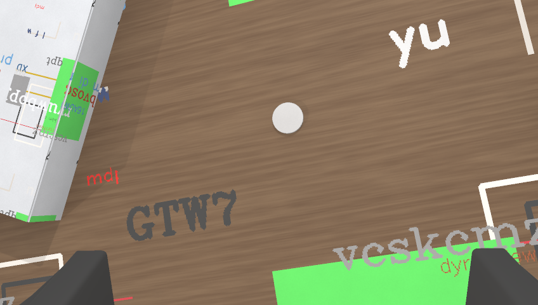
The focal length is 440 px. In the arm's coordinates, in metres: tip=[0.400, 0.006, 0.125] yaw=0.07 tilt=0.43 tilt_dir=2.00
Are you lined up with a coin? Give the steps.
Coin: at (287, 117)
Going straight down, the gripper lands at: (328, 236)
Gap right in the picture ≈ -0.024 m
Gap up in the picture ≈ 0.075 m
Picture right, in the arm's axes = (cos(yaw), sin(yaw)) = (cos(0.07), sin(0.07)) = (0.998, 0.070)
Picture up, in the arm's axes = (-sin(yaw), cos(yaw)) = (-0.070, 0.998)
Move = gap right × picture right + gap up × picture up = -0.024 × (0.998, 0.070) + 0.075 × (-0.070, 0.998) = (-0.029, 0.073) m
Goal = tip + move = (0.400, 0.006) + (-0.029, 0.073) = (0.371, 0.079) m
Length of the move = √((-0.029)² + 0.073²) = 0.079 m
Lined up (within 0.02 m)? 0.079 ≥ 0.02, so no
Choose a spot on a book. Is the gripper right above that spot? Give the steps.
Book: at (48, 96)
Going straight down, the gripper lands at: (328, 236)
Gap right in the picture ≈ -0.176 m
Gap up in the picture ≈ 0.091 m
Picture right, in the arm's axes = (cos(yaw), sin(yaw)) = (cos(0.07), sin(0.07)) = (0.998, 0.070)
Picture up, in the arm's axes = (-sin(yaw), cos(yaw)) = (-0.070, 0.998)
Move = gap right × picture right + gap up × picture up = -0.176 × (0.998, 0.070) + 0.091 × (-0.070, 0.998) = (-0.182, 0.078) m
Goal = tip + move = (0.400, 0.006) + (-0.182, 0.078) = (0.218, 0.084) m
Length of the move = √((-0.182)² + 0.078²) = 0.198 m
Lined up (within 0.02 m)? 0.198 ≥ 0.02, so no
